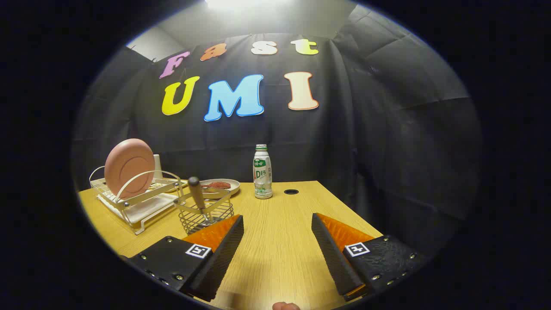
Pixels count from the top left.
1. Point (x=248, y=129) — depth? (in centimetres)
About 68 cm from the camera.
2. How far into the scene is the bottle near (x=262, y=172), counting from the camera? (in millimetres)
The camera is 436 mm from the bottle near (x=262, y=172).
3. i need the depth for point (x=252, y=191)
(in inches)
Somewhere near 21 in.
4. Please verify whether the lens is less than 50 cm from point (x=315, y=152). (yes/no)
No
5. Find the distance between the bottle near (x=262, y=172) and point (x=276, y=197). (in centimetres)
About 11 cm.
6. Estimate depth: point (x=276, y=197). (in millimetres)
459 mm from the camera.
